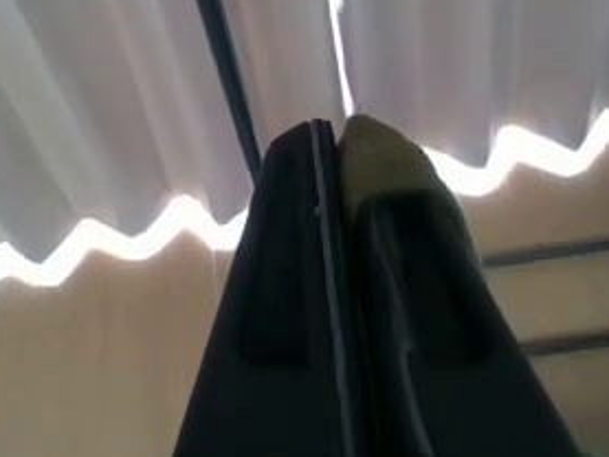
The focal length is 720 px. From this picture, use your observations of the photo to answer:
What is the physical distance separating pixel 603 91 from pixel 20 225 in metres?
1.018

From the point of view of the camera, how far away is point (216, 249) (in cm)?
133.3

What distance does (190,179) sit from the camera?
122.7 centimetres

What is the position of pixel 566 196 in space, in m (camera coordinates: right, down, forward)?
(0.456, -0.059, 1.279)

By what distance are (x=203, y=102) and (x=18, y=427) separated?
0.637 m

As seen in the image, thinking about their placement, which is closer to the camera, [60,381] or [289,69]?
[289,69]

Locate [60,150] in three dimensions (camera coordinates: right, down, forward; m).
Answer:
(-0.393, -0.127, 1.130)

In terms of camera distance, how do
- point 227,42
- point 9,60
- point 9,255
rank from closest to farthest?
point 227,42
point 9,60
point 9,255

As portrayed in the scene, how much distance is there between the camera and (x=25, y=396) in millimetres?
1242

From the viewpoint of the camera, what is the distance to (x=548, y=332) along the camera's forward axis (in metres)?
1.164

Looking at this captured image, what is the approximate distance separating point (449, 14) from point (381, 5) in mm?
100

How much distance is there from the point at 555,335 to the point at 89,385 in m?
0.773

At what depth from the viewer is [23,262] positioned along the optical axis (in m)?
1.364

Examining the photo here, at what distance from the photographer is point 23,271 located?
136.8cm

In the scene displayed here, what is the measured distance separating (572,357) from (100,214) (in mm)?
831

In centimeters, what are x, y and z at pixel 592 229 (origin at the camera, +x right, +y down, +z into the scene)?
(48.6, -0.1, 124.1)

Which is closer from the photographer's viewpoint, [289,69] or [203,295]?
[289,69]

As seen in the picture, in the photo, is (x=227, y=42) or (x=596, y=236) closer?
(x=227, y=42)

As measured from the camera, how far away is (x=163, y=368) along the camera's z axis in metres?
1.231

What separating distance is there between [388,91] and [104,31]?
43.4 cm

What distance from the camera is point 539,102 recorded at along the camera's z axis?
1177 millimetres

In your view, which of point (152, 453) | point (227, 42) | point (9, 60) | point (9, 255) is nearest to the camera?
point (227, 42)

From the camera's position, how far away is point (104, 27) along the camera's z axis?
0.927 meters
